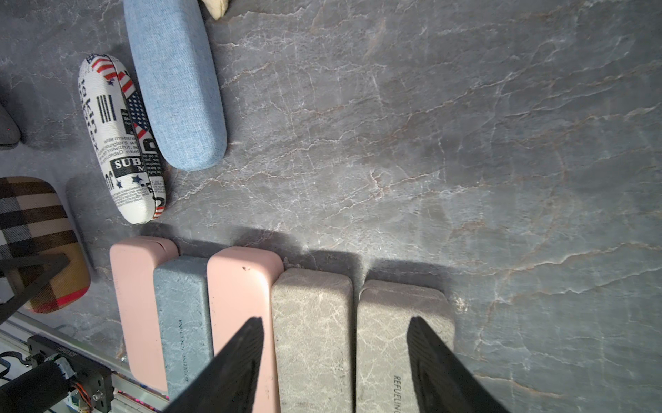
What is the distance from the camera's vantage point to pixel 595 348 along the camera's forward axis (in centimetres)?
15.6

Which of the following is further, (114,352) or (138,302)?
(114,352)

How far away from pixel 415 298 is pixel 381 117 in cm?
12.7

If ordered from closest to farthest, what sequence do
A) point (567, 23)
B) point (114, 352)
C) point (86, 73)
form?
point (567, 23) < point (86, 73) < point (114, 352)

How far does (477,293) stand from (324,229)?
12.6cm

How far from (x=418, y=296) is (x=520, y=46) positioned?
0.17m

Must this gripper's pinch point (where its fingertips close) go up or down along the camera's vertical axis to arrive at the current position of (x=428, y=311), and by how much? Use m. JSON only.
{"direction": "down", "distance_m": 0.018}

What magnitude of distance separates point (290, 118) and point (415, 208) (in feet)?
0.40

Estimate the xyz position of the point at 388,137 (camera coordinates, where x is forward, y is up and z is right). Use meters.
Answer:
(0.177, 0.045, 0.043)

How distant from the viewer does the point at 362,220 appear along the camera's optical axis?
0.19 meters

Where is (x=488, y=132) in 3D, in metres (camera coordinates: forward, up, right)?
(0.157, 0.043, 0.105)

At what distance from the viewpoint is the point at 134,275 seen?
0.798ft

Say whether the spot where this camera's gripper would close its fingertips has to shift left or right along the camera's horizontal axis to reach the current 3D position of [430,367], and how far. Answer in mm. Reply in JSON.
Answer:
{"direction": "right", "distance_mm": 31}

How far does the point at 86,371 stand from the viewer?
13.86 inches

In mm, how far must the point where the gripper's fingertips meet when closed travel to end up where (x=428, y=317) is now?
88

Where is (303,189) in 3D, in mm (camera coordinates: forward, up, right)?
(204, 9, -24)

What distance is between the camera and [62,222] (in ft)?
0.97

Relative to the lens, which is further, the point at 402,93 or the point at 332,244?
the point at 332,244

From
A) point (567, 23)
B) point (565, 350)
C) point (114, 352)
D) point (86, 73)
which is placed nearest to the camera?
point (567, 23)

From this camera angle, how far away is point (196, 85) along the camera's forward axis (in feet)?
0.61

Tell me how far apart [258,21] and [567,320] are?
0.31 meters

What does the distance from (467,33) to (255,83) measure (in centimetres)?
16.4

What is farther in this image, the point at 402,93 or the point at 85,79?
the point at 85,79

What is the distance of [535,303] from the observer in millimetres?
163

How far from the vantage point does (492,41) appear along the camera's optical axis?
0.15 meters

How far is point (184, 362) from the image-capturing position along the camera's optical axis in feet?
0.77

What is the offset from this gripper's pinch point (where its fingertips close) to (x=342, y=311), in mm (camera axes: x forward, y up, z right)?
(79, -27, 8)
